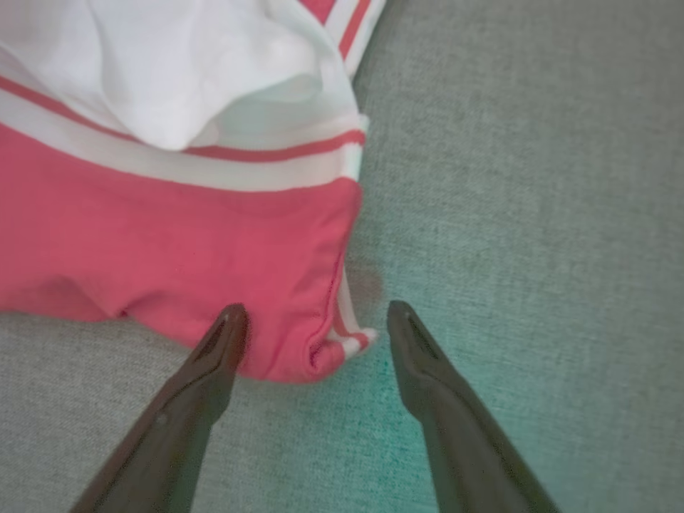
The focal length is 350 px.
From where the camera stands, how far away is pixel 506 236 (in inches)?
4.83

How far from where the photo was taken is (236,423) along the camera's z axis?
4.35 inches

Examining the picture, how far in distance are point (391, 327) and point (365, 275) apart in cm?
2.4

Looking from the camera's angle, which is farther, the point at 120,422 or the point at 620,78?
the point at 620,78

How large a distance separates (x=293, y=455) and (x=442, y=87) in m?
0.135

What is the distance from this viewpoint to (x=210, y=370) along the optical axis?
0.074m

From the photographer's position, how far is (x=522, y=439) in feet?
0.386

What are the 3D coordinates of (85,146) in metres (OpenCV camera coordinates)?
(-0.082, -0.036, 0.107)

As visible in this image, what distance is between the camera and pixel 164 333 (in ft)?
0.335

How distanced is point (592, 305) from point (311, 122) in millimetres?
111

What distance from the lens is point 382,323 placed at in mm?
116

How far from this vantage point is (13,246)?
0.322ft

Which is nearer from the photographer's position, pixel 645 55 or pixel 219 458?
pixel 219 458

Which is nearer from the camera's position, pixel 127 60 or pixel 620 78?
pixel 127 60

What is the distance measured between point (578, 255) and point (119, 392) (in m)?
0.162

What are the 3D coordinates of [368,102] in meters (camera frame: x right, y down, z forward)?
(0.009, -0.052, 0.123)

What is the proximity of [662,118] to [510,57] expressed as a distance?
61mm

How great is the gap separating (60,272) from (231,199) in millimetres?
56

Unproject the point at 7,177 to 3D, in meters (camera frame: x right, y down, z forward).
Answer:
(-0.106, -0.026, 0.102)

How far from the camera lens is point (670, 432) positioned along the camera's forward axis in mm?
123

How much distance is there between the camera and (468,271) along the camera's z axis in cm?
12.0
